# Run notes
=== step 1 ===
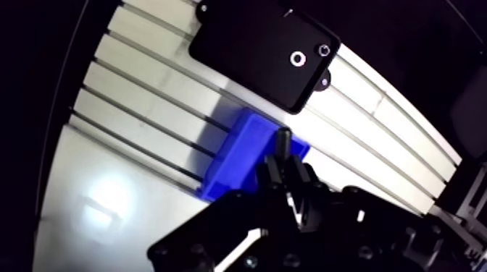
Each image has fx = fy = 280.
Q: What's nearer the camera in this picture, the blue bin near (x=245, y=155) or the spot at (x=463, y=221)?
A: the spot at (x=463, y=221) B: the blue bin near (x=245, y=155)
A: B
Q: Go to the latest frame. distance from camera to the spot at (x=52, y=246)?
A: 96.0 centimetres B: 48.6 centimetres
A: B
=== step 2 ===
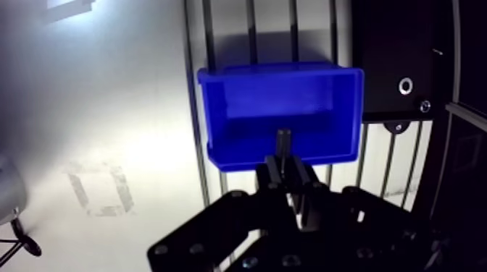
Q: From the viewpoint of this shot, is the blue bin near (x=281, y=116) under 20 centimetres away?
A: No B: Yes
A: A
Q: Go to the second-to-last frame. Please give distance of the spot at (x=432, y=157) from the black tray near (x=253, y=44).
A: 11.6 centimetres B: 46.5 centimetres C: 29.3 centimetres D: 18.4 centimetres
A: B
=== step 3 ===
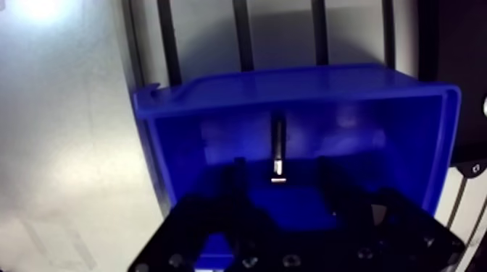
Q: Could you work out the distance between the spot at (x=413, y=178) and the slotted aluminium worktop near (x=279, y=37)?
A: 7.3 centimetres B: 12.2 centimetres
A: B
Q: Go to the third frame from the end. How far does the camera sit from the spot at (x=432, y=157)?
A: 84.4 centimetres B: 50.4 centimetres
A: B
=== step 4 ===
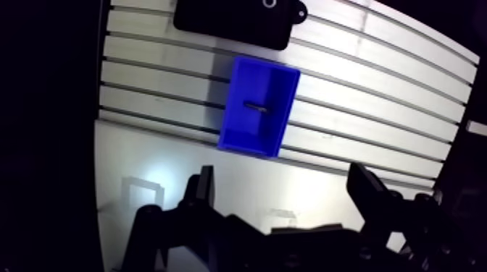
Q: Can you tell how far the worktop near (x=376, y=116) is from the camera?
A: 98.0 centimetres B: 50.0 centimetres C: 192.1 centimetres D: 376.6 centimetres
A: B
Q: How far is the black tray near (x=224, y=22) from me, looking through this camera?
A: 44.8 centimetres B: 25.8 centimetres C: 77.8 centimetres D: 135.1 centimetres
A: A
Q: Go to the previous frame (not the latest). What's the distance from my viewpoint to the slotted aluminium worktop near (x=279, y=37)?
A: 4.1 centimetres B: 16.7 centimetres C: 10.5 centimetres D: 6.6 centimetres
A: B
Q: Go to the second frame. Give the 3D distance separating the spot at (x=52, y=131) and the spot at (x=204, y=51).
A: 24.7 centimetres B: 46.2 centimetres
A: A
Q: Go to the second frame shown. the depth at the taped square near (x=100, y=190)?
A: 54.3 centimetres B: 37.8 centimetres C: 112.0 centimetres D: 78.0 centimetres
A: B
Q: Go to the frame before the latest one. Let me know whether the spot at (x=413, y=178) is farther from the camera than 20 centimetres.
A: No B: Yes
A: A
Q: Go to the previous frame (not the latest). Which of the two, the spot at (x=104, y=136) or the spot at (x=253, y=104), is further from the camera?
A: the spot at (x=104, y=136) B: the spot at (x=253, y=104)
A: A
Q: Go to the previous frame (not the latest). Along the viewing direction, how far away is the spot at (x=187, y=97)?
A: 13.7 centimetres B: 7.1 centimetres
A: A
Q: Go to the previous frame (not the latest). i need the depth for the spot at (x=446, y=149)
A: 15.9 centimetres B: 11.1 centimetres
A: B
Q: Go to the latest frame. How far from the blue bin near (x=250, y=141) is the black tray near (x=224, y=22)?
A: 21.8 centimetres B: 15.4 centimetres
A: A
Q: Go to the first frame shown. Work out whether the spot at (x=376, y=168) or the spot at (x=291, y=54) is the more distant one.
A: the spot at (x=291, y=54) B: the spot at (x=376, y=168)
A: B
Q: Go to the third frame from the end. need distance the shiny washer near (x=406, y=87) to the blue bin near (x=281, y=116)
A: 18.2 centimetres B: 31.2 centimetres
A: A
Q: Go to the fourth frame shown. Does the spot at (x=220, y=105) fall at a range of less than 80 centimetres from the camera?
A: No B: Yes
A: B
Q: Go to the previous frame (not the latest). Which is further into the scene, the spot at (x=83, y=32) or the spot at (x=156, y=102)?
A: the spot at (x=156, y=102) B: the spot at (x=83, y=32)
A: B
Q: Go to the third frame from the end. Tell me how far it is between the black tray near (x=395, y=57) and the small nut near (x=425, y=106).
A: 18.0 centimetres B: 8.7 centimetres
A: B
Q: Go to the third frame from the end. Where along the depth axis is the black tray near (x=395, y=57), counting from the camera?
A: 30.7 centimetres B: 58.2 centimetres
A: A
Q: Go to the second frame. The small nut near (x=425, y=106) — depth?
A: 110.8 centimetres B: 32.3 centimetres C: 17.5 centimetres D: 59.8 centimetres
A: B
